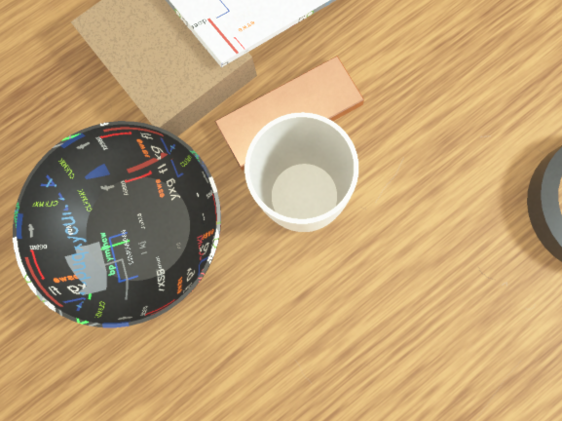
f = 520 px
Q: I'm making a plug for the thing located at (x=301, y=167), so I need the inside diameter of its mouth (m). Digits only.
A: 0.058
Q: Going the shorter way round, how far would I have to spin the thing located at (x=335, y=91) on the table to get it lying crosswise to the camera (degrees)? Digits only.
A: 29
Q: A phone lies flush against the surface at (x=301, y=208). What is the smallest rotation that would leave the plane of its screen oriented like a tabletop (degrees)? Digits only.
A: 0
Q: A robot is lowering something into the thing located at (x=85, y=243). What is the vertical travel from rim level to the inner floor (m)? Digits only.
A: 0.042
